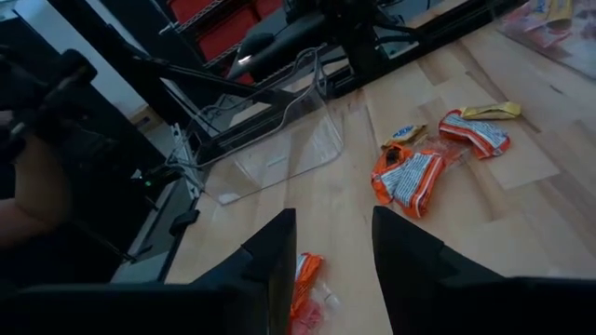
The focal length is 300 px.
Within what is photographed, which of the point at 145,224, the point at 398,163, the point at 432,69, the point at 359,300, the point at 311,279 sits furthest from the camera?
the point at 145,224

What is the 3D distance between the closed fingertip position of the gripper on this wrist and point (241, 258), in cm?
4.6

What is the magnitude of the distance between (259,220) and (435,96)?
0.940 feet

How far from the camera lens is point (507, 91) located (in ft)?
1.09

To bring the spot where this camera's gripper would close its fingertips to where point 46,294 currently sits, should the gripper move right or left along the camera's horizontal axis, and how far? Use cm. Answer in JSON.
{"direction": "left", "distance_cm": 4.1}

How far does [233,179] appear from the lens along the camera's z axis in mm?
470

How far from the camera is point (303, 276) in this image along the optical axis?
0.28 metres

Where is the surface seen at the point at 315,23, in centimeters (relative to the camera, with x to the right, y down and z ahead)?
(3.7, -36.6, 75.7)

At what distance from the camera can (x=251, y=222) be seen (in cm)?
41.5

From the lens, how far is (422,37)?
48.6 cm

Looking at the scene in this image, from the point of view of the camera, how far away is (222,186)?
485 mm

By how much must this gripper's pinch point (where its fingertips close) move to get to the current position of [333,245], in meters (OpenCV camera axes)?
(0.024, 0.059, 0.202)

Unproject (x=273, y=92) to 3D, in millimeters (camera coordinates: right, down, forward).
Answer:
(-49, -139, 549)

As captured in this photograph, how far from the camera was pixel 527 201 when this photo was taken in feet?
0.78

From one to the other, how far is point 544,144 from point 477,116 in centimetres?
7.0

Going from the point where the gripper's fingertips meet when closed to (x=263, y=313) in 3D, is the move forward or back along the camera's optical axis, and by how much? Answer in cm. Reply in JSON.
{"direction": "back", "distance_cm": 5.0}

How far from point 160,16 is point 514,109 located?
2.80m

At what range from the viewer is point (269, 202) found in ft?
1.41

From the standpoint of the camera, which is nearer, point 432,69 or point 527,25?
point 527,25

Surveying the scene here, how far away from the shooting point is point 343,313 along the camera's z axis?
10.00 inches

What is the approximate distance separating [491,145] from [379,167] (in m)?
0.11

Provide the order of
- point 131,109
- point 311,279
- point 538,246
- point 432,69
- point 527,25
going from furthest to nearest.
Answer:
point 131,109, point 432,69, point 527,25, point 311,279, point 538,246

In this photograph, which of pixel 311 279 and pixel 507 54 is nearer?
pixel 311 279

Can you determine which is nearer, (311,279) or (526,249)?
(526,249)

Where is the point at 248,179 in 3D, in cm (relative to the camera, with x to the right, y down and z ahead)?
(-7.9, 1.5, 46.0)

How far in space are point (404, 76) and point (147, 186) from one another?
0.62 m
